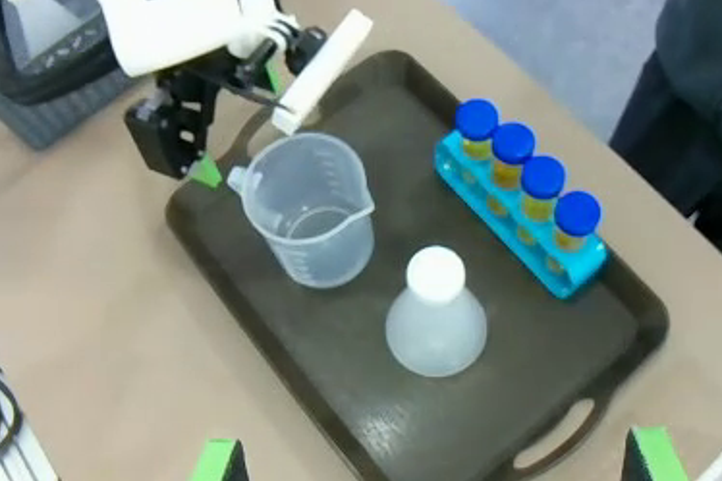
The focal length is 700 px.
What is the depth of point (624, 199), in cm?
64.3
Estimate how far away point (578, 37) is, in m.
1.848
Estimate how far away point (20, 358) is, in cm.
59.5
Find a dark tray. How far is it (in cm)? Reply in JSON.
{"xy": [431, 445], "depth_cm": 55.6}
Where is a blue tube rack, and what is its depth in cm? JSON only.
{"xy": [466, 174], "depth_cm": 61.6}
